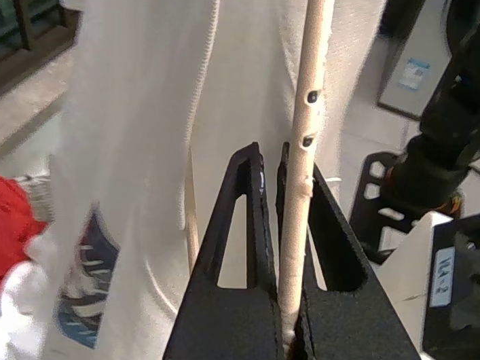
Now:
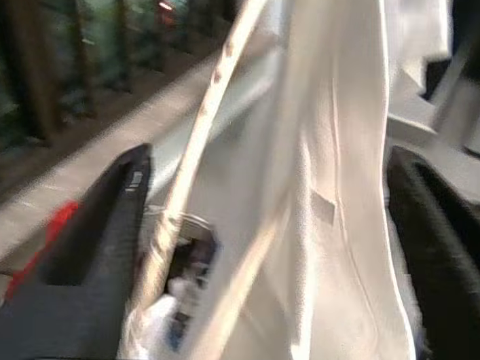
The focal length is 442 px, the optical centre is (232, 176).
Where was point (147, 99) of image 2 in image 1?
[49, 58]
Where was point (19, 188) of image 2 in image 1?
out of view
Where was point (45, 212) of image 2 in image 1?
out of view
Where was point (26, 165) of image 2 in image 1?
out of view
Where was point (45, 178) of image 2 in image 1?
out of view
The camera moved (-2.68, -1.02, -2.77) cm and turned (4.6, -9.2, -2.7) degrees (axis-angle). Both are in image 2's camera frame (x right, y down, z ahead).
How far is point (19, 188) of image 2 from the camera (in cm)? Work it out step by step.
Match in image 1: out of view, so can't triangulate
Estimated depth ≈ 86.6 cm
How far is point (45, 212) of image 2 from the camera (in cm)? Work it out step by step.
Match in image 1: out of view, so can't triangulate
Estimated depth ≈ 85.5 cm
